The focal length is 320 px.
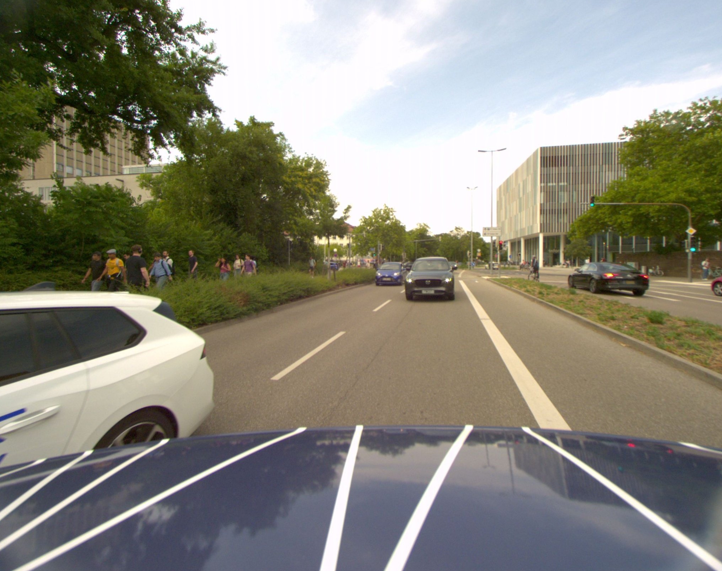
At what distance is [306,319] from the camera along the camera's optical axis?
377 inches

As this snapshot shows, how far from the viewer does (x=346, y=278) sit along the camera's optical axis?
19.1m

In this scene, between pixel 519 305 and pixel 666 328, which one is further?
pixel 519 305

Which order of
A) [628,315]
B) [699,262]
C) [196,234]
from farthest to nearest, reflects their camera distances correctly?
[699,262] → [196,234] → [628,315]

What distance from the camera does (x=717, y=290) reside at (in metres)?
18.5

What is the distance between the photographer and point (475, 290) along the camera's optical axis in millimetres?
16740

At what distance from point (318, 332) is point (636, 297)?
14.1m

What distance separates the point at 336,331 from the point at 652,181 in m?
31.2

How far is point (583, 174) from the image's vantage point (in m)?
72.0

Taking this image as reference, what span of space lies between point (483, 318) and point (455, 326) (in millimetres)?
1361

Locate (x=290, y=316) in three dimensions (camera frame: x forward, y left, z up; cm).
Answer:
(1005, 217, -94)

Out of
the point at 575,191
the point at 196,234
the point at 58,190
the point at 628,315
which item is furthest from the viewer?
the point at 575,191

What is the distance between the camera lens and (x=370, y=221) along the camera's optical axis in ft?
209

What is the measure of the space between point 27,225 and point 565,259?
77.3 metres

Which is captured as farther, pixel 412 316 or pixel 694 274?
pixel 694 274

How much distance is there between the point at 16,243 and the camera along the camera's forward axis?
31.4 ft

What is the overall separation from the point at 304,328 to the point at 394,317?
9.25 ft

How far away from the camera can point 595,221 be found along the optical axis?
32.8 metres

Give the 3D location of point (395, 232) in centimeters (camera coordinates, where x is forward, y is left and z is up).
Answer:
(6092, -654, 1017)

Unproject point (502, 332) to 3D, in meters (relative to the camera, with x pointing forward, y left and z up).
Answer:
(7.31, -3.15, -1.03)

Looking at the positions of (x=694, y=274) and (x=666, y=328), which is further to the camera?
(x=694, y=274)

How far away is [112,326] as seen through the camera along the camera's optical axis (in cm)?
224

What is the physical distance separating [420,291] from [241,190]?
14.1 metres
